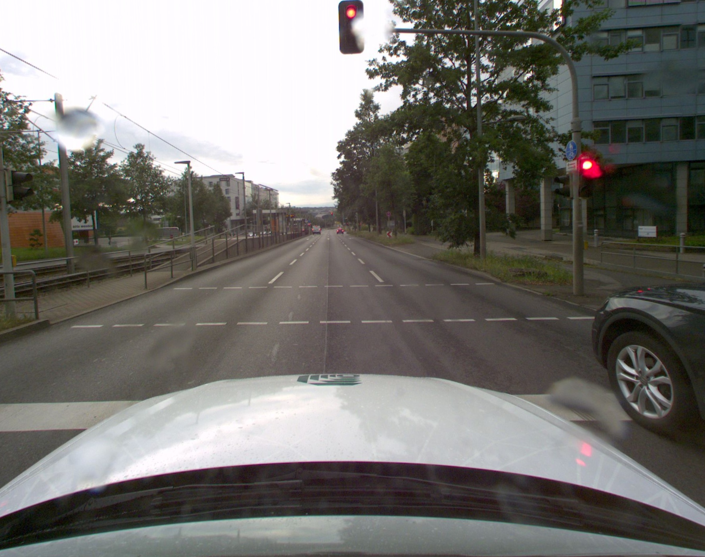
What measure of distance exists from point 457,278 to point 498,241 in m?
26.6

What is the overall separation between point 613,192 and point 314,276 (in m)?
34.4

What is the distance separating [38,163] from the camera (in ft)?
102

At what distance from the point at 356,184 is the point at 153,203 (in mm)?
26768

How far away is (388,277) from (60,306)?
8739 millimetres

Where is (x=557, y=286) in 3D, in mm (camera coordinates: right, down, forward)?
(5149, 157, 10233)

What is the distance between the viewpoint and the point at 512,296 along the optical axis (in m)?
8.85

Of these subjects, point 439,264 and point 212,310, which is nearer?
point 212,310

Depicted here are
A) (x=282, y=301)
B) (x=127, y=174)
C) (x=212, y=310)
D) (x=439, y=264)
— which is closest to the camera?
(x=212, y=310)

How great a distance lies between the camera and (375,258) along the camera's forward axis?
20068 mm

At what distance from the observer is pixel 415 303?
26.5ft

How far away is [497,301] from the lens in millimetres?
8199

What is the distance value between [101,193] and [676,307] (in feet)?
155

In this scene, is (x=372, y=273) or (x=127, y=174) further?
(x=127, y=174)

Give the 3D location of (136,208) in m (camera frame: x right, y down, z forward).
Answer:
(-30.37, -9.59, 50.54)

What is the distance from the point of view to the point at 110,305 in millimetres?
8078

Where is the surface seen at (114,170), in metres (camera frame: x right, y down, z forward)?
(-26.43, -11.64, 39.19)

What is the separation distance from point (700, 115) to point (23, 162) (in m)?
54.4

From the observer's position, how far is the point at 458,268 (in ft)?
47.6

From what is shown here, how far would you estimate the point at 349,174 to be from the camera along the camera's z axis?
1772 inches

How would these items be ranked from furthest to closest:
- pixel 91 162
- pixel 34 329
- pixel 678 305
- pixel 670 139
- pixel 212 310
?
1. pixel 91 162
2. pixel 670 139
3. pixel 212 310
4. pixel 34 329
5. pixel 678 305

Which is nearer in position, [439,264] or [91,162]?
[439,264]

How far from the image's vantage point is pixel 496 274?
1180 cm
